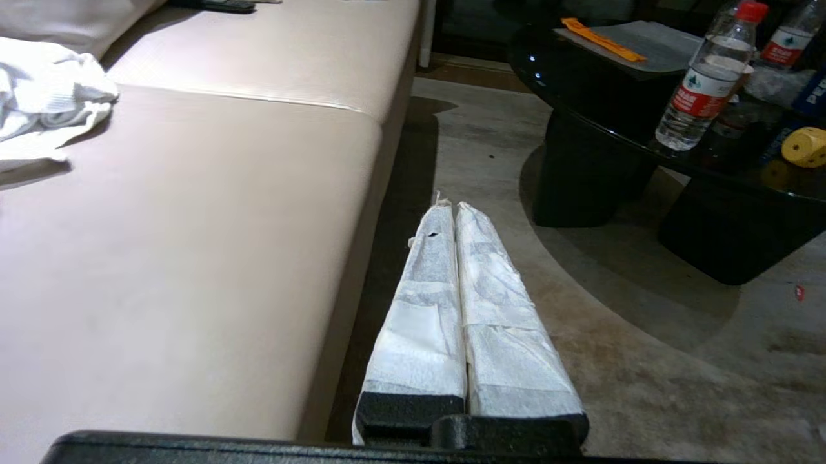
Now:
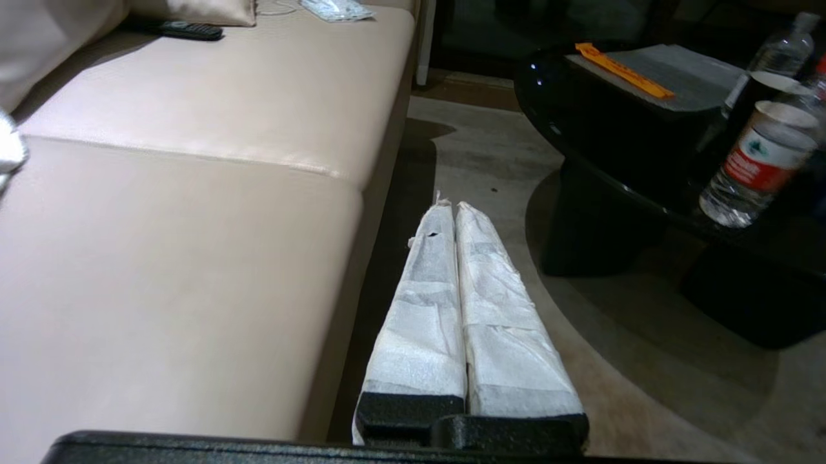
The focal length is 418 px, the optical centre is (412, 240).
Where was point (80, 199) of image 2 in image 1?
[165, 121]
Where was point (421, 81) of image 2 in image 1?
[423, 63]
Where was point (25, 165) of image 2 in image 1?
[119, 99]
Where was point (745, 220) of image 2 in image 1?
[690, 145]
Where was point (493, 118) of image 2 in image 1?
[491, 96]
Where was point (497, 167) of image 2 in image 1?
[494, 138]
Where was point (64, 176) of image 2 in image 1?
[148, 107]
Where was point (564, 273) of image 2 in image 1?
[553, 223]
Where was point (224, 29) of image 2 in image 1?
[256, 5]
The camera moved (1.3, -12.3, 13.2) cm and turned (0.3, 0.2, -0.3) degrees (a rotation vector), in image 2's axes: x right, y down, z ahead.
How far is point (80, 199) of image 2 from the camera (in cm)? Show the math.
Match in image 1: (165, 121)
Lens distortion: small
Without the rotation = (165, 121) rotated by (-0.3, -0.2, 0.3) degrees = (164, 122)
Shift in x = 164 - 80 = 84 px
Pixels from centre = 164 - 412 = -248 px
Depth = (focal length × move right - pixels from centre × move ahead) / shift = (418 × 1.3 - (-248) × 13.2) / 84 = (543.4 - (-3273.6)) / 84 = 3817 / 84 = 45.4 cm
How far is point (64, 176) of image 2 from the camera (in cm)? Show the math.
Match in image 1: (148, 107)
Lens distortion: small
Without the rotation = (148, 107) rotated by (-0.3, -0.2, 0.3) degrees = (147, 108)
Shift in x = 147 - 64 = 83 px
Pixels from centre = 147 - 412 = -265 px
Depth = (focal length × move right - pixels from centre × move ahead) / shift = (418 × 1.3 - (-265) × 13.2) / 83 = (543.4 - (-3498)) / 83 = 4041.4 / 83 = 48.7 cm
